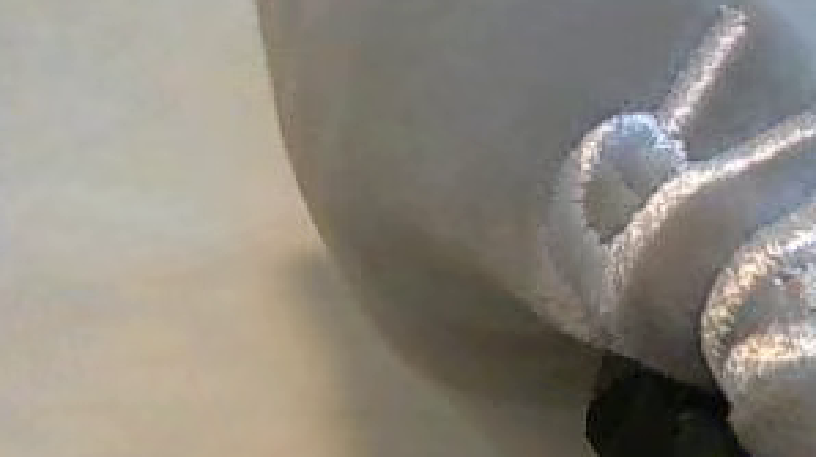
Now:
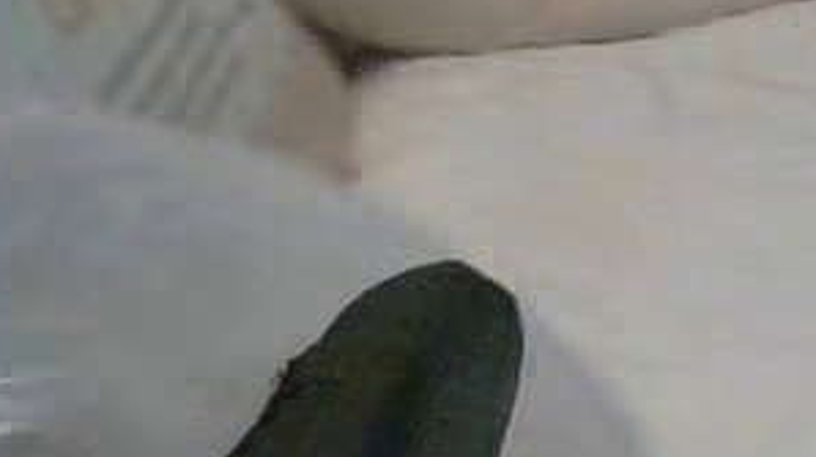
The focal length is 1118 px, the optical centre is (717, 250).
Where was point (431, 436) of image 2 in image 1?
on the gripper
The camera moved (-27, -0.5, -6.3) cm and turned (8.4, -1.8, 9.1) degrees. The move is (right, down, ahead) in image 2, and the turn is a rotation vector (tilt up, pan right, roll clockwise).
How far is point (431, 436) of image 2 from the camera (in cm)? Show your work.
Match in image 1: it moves with the camera, so can't triangulate
Depth by eye ~ 7.7 cm
